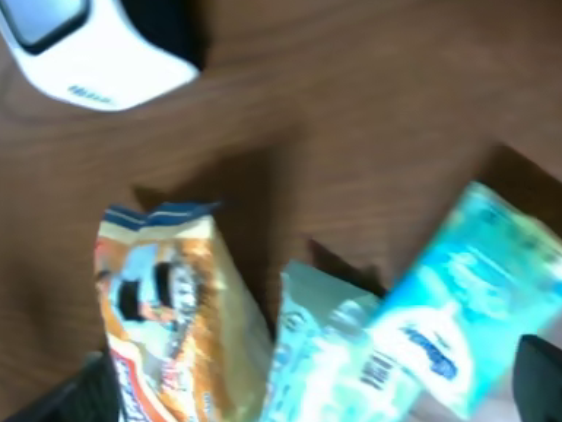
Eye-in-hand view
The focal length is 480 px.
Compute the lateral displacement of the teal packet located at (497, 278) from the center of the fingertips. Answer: right by 7 cm
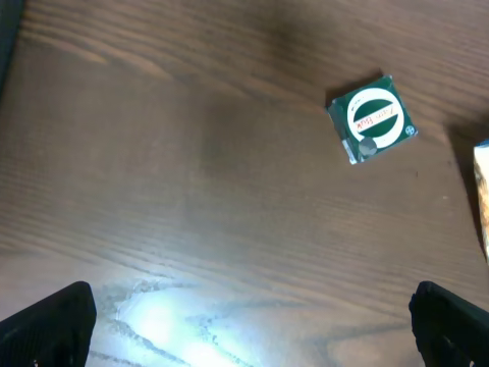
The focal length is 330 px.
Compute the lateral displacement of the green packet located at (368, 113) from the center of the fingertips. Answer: right by 11 cm
